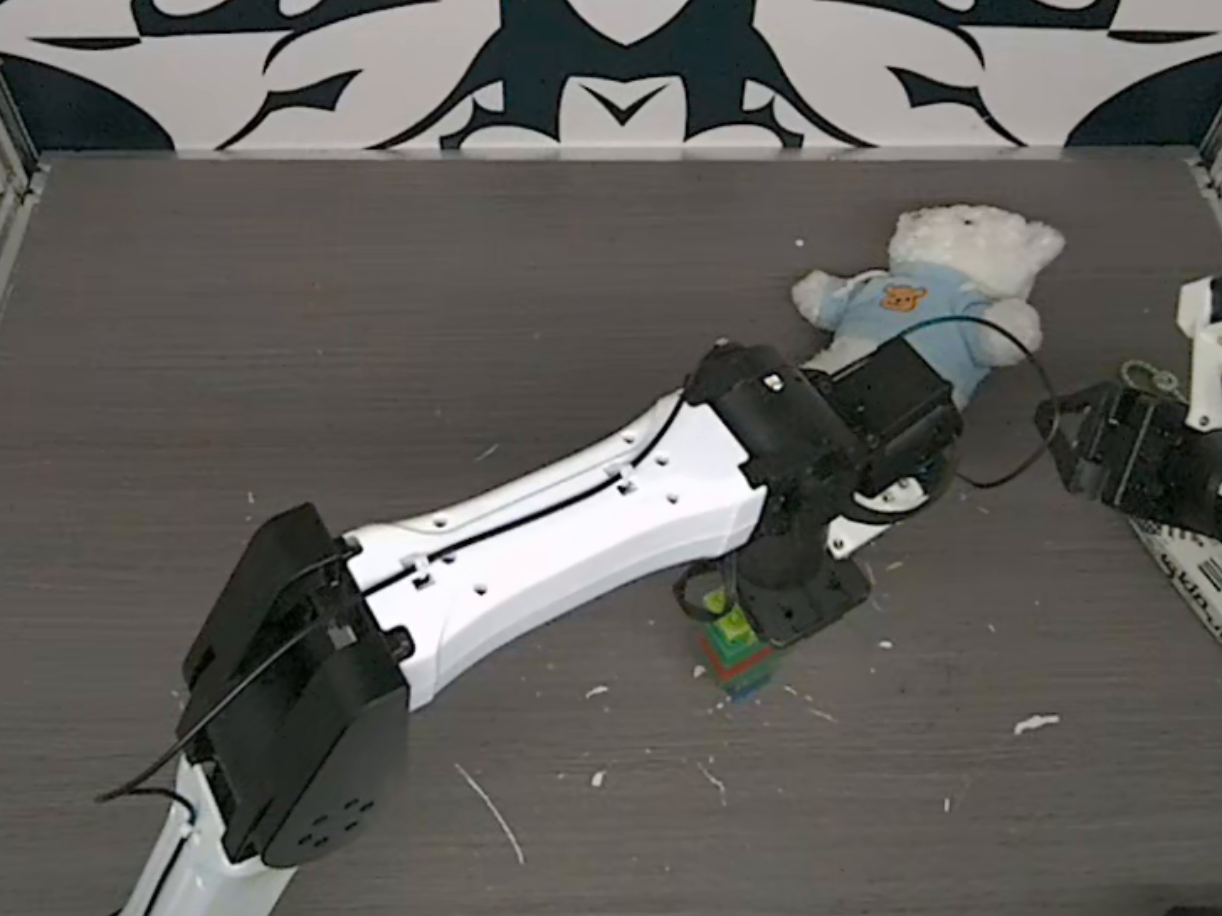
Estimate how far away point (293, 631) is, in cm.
53.5
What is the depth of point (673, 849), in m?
0.837
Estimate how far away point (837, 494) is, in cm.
59.5
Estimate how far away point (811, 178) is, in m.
1.260
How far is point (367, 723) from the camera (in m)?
0.453
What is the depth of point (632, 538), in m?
0.528
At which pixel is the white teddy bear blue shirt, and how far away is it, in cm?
(950, 289), 101.4 cm
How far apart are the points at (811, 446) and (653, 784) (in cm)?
40.5
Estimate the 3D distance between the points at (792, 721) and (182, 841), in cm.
46.8
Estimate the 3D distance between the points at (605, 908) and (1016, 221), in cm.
62.0
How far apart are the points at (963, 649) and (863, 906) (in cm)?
20.0
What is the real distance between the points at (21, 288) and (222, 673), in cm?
79.0
